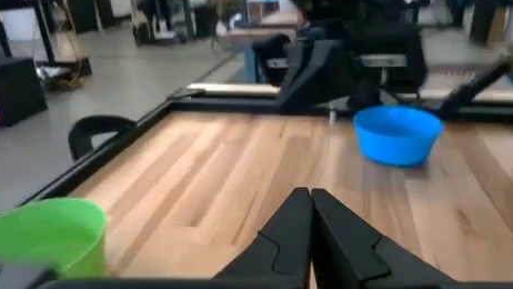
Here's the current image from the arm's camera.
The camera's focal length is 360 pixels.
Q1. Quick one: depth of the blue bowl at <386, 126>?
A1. Approximately 0.562 metres.

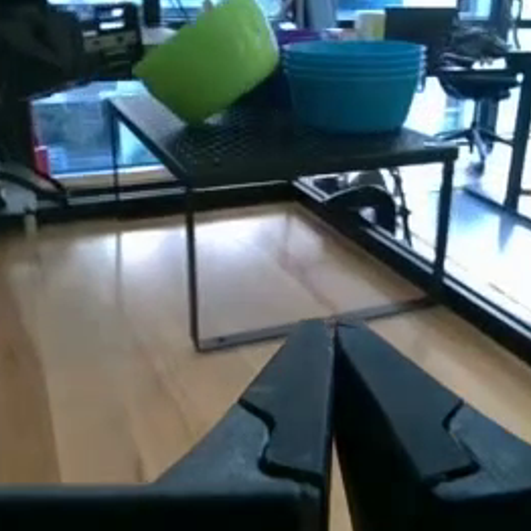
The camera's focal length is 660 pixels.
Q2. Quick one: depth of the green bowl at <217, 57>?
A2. Approximately 0.533 metres.

